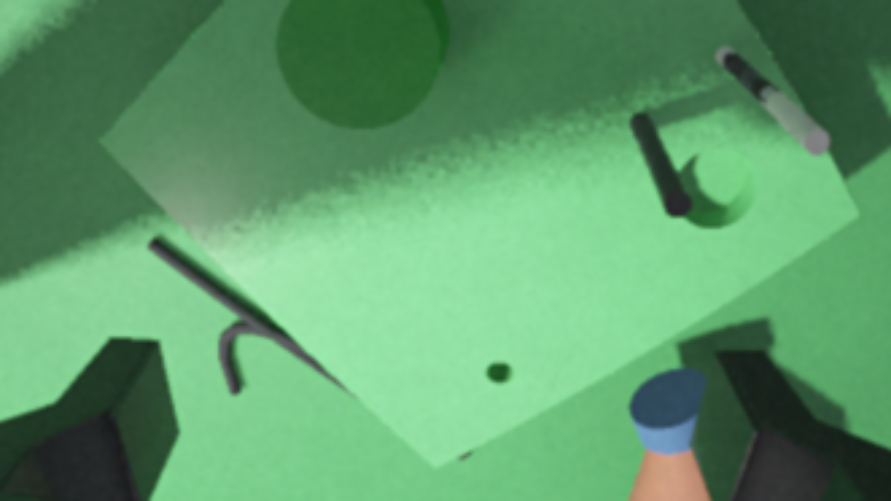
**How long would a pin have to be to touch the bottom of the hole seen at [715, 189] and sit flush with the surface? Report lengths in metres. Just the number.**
0.012

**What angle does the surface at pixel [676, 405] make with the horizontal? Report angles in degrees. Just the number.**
90

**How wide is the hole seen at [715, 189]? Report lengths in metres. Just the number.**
0.025

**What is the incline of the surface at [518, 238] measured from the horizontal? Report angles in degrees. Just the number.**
0

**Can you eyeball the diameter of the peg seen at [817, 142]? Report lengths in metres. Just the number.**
0.005

